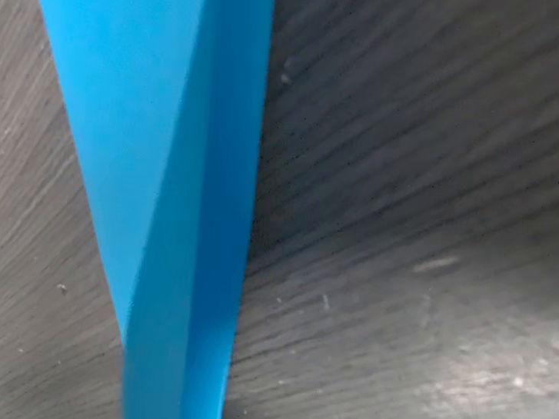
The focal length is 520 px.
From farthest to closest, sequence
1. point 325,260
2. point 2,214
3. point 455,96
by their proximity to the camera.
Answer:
point 2,214 → point 325,260 → point 455,96

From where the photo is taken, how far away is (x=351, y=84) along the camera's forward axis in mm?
100

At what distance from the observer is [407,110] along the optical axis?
0.097 m

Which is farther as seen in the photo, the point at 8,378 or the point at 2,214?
the point at 8,378

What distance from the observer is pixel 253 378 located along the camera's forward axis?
0.464 ft

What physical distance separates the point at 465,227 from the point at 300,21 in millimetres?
46

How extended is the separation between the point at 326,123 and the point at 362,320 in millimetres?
41

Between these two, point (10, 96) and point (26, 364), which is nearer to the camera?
point (10, 96)

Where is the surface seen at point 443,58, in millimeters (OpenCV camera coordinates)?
(25, -23, 92)

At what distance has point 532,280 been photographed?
98 millimetres

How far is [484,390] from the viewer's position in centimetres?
11.0

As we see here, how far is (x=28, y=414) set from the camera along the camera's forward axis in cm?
23.1

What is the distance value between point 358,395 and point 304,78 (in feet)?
0.227

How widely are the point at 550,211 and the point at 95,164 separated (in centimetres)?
10.6

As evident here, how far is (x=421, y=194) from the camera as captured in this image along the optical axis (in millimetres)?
101

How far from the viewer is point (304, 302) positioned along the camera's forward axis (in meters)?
0.123

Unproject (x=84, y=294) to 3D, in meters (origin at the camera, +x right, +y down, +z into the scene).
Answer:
(-0.068, 0.028, 0.169)

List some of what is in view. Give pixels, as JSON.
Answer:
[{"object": "paper", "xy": [168, 113]}]
